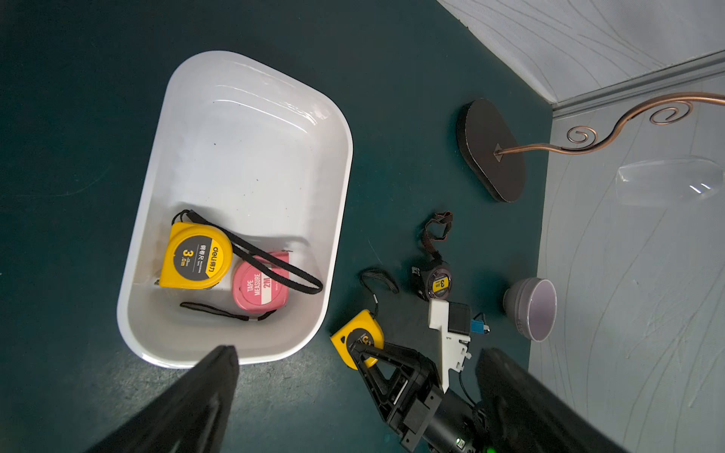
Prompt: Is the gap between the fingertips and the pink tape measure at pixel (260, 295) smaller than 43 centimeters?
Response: yes

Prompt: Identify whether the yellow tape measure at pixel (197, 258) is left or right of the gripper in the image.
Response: left

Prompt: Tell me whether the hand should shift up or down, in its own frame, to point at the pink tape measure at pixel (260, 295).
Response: down

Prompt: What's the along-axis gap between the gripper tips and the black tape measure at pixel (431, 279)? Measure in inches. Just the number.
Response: 9

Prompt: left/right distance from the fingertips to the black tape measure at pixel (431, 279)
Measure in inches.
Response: 4 right

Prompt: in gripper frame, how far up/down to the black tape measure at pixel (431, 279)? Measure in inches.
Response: 6 down

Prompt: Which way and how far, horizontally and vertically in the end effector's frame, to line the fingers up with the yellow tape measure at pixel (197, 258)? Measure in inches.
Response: 6 left, 2 down

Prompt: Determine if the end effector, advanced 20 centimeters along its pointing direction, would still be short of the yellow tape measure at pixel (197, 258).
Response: no

